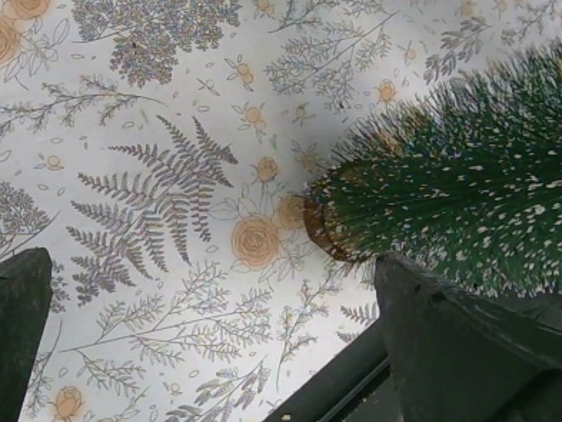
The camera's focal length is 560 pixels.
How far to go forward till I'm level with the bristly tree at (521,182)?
77 mm
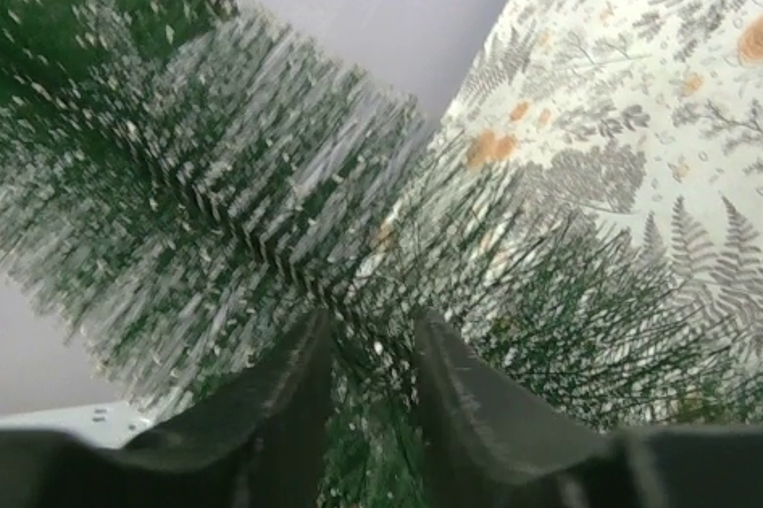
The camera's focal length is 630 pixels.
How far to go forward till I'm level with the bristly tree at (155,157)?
44 mm
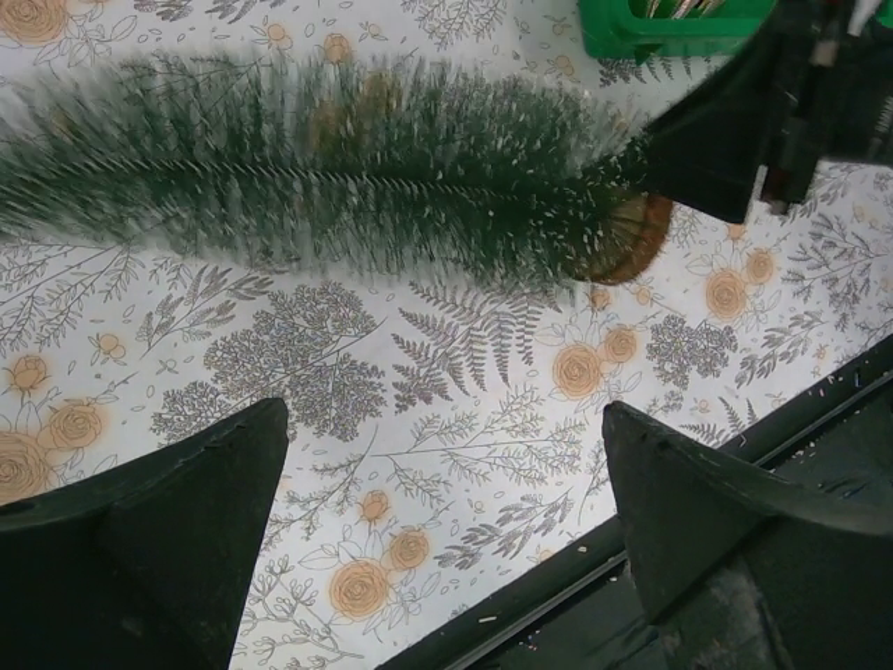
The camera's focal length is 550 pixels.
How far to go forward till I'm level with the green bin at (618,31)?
297 mm
